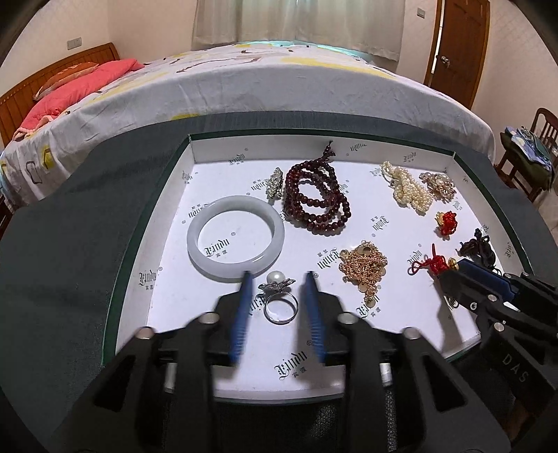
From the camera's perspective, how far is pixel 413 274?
13.3 cm

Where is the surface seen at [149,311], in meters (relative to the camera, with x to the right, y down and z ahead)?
(-0.082, 0.055, 0.111)

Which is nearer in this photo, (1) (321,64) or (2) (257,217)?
(2) (257,217)

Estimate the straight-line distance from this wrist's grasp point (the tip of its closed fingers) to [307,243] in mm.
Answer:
35

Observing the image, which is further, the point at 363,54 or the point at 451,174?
the point at 363,54

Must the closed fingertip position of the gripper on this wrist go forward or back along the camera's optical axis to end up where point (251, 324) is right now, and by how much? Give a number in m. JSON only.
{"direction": "back", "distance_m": 0.018}

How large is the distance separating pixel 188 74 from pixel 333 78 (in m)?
0.29

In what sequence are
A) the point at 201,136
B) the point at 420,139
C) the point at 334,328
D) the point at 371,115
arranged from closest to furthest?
the point at 334,328
the point at 201,136
the point at 420,139
the point at 371,115

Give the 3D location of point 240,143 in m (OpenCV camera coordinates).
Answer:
(-0.038, -0.081, 0.201)

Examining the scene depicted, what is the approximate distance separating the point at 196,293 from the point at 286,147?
15.7 centimetres

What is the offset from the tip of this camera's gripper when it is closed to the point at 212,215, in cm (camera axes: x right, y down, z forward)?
(-5.2, -4.3, 3.2)

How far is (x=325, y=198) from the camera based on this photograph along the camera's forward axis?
7.00 inches

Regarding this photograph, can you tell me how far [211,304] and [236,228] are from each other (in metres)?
0.06

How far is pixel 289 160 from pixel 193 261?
0.14 m

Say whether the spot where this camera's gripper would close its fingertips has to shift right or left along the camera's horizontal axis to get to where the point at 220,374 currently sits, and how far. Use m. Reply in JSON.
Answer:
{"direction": "left", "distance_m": 0.031}

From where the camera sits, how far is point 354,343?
2.42 inches

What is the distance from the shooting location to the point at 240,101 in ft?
1.15

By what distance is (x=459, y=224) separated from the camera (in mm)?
165

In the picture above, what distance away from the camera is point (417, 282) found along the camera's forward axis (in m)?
0.13

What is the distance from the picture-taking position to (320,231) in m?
0.16

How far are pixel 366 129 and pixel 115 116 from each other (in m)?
0.53

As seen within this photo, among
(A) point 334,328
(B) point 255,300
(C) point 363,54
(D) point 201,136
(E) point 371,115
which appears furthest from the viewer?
(C) point 363,54

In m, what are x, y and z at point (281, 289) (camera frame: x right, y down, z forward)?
(0.001, 0.038, 0.123)

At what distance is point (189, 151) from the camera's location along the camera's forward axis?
194mm

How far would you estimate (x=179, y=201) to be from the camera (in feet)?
0.57

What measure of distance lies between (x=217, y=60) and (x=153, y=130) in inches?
16.51
